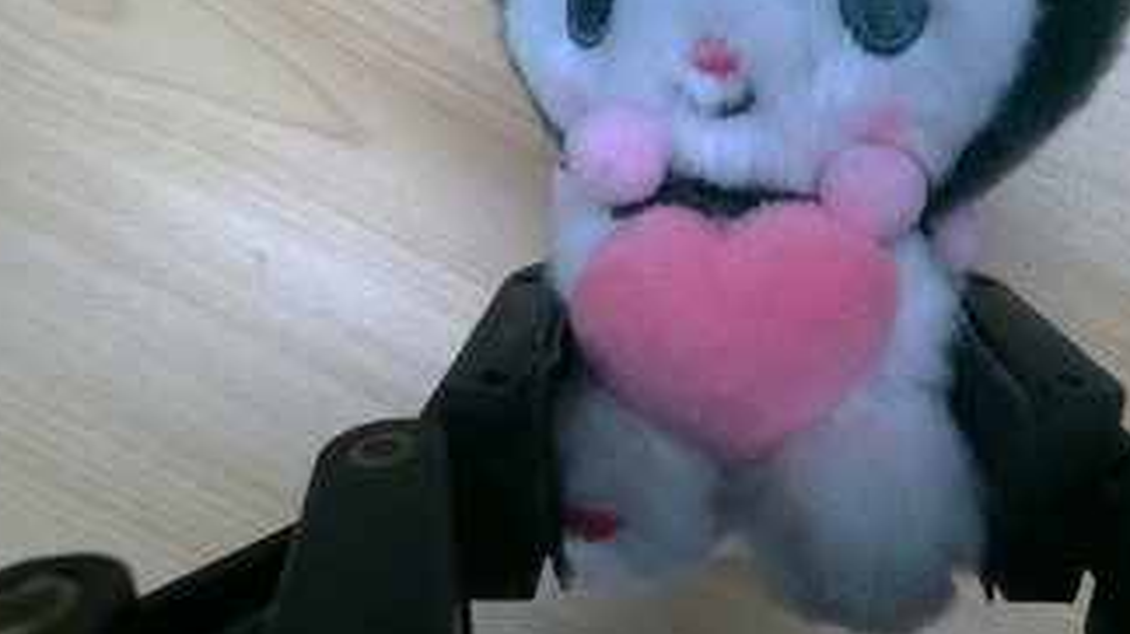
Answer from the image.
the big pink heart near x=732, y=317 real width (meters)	0.026
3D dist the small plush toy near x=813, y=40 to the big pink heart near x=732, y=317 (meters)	0.024
